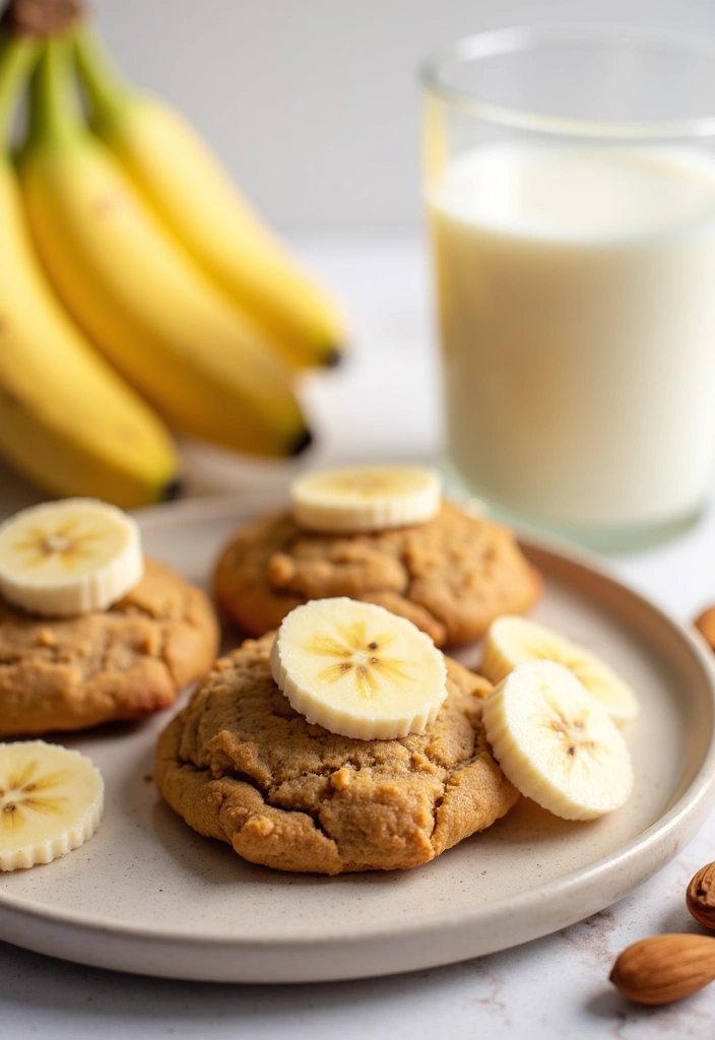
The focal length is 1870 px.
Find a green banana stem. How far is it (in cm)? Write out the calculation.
Pixel: (53, 96)
Opposite edges: (50, 141), (57, 39)
Size in pixels = sqrt((57 - 50)^2 + (141 - 39)^2) = 102 px
True size: about 3.1 cm
Depth = focal length * true size / size in pixels = 1870 * 3.1 / 102 = 56.8 cm
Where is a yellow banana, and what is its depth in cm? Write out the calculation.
Pixel: (144, 285)
Opposite edges: (33, 79), (263, 453)
Size in pixels = sqrt((263 - 33)^2 + (453 - 79)^2) = 439 px
True size: about 13.4 cm
Depth = focal length * true size / size in pixels = 1870 * 13.4 / 439 = 57.1 cm
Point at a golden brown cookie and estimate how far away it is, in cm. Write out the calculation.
Pixel: (326, 777)
Opposite edges: (158, 755), (517, 795)
Size in pixels = sqrt((517 - 158)^2 + (795 - 755)^2) = 361 px
True size: about 7.6 cm
Depth = focal length * true size / size in pixels = 1870 * 7.6 / 361 = 39.4 cm
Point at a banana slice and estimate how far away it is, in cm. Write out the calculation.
Pixel: (358, 669)
Opposite edges: (276, 637), (441, 701)
Size in pixels = sqrt((441 - 276)^2 + (701 - 637)^2) = 177 px
True size: about 3.8 cm
Depth = focal length * true size / size in pixels = 1870 * 3.8 / 177 = 40.1 cm
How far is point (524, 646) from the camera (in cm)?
44.1
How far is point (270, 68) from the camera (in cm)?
76.4
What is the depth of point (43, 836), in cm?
38.8
